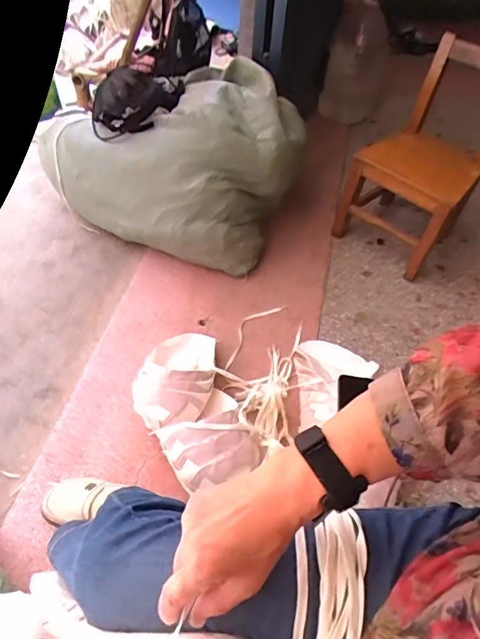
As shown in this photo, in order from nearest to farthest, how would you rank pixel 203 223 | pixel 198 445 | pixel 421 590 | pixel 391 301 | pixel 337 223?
pixel 421 590
pixel 198 445
pixel 203 223
pixel 391 301
pixel 337 223

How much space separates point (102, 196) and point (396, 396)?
3.372ft

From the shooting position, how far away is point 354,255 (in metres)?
1.356

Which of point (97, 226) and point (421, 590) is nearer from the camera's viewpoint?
point (421, 590)

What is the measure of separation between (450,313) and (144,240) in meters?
0.859

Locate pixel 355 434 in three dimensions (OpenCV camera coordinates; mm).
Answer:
(83, 82, 320)

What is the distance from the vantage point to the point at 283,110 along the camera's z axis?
3.802 ft

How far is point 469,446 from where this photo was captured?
30.6cm

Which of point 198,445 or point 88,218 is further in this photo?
point 88,218

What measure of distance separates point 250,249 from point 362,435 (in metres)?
0.912

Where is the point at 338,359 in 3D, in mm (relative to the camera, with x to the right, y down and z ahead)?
(227, 93, 1033)

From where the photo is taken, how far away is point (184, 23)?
127.6cm

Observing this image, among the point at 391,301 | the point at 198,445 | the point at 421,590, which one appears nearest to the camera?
the point at 421,590

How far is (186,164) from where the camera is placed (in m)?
1.077

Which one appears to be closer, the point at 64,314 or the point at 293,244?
the point at 64,314

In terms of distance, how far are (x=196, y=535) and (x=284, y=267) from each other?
3.319 ft

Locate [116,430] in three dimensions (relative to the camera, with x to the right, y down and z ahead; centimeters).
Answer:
(-26.0, 23.5, 94.8)

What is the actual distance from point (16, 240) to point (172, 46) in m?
0.746

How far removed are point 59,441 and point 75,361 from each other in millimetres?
202

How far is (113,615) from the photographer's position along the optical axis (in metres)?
0.378

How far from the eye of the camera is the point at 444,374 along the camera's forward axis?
29.7 centimetres

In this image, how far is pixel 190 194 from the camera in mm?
1068

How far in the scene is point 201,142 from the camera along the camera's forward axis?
1057mm
